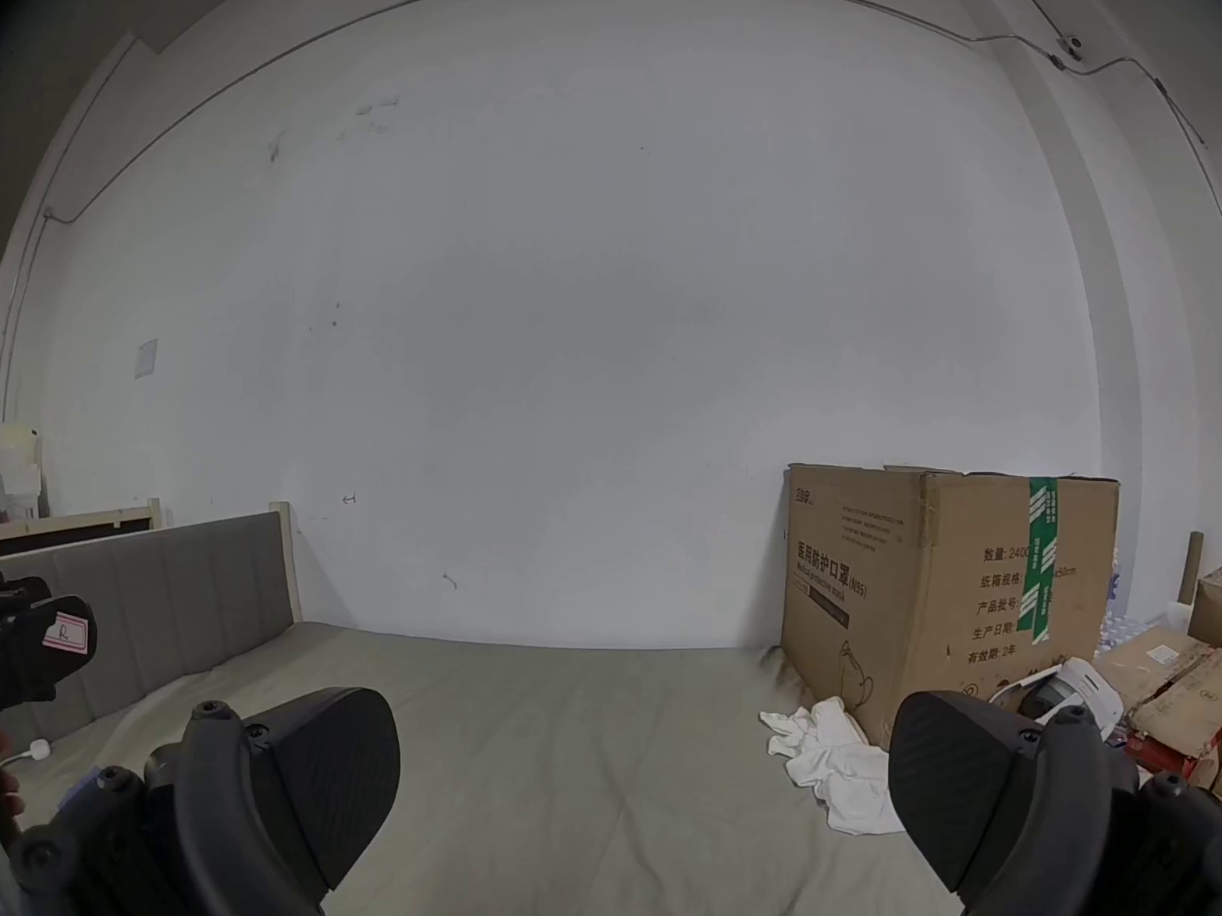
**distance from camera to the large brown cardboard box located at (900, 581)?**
about 58.2 cm

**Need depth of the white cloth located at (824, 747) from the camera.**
about 60.9 cm

